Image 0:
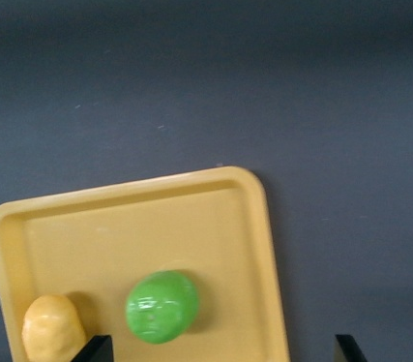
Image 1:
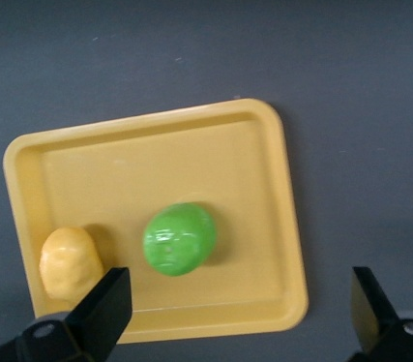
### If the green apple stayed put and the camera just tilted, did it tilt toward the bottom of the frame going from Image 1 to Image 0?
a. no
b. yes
a

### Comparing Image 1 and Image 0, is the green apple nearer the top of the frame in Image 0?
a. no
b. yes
a

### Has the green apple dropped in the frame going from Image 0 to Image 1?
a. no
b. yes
a

